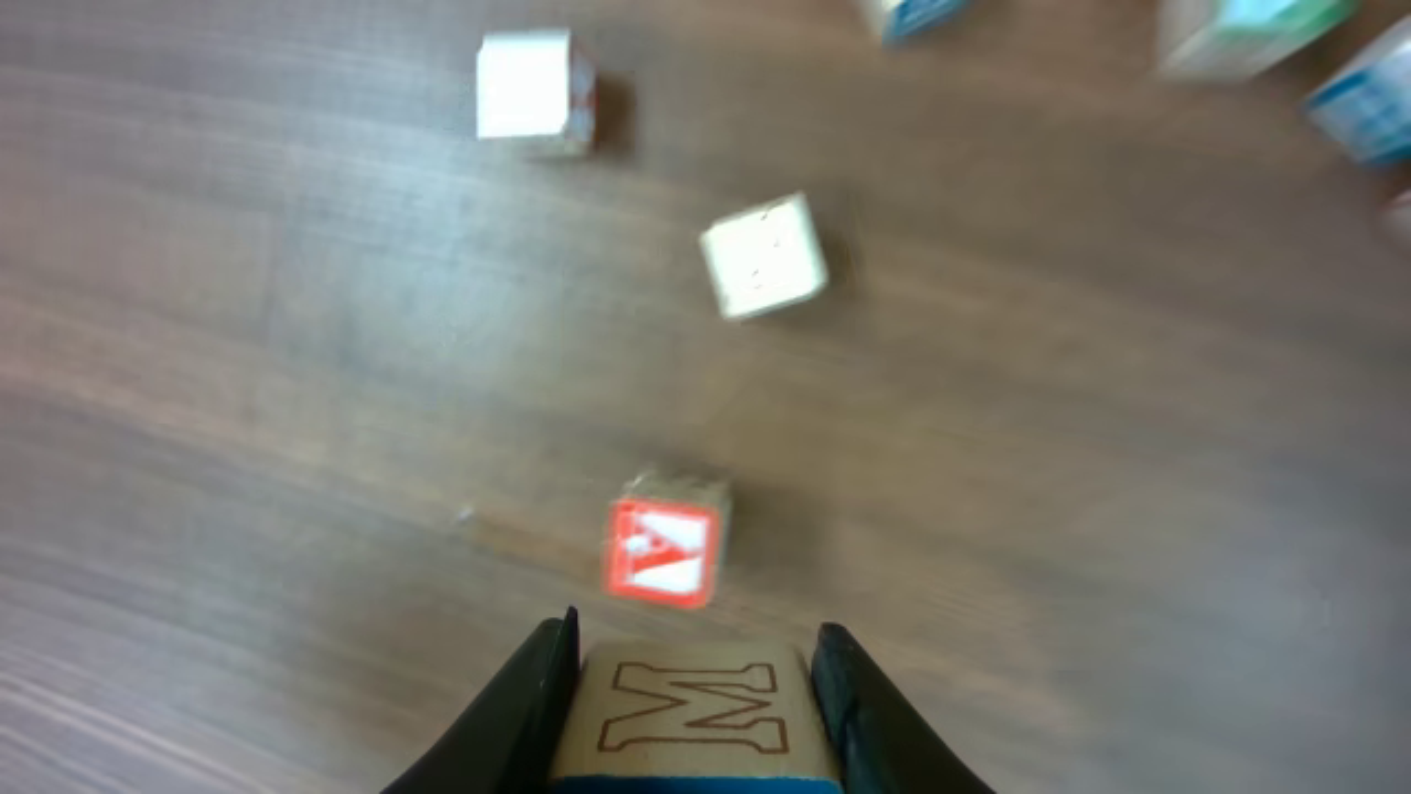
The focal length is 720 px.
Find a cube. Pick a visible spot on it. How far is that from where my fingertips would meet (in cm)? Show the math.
Where the fingertips would meet: pixel (697, 657), depth ≈ 9.5 cm
Cube: pixel (761, 250), depth ≈ 23.2 cm
Ahead = object depth - fingertip depth = 23.2 - 9.5 = 13.7 cm
Right of the fingertips ≈ 2.1 cm
Down from the fingertips ≈ -8.2 cm
Total distance = sqrt(ahead^2 + right^2 + down^2) = sqrt(13.7^2 + 2.1^2 + (-8.2)^2) = 16.1 cm
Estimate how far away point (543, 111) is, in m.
0.239
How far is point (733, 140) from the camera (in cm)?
26.0
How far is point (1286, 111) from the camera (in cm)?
23.1
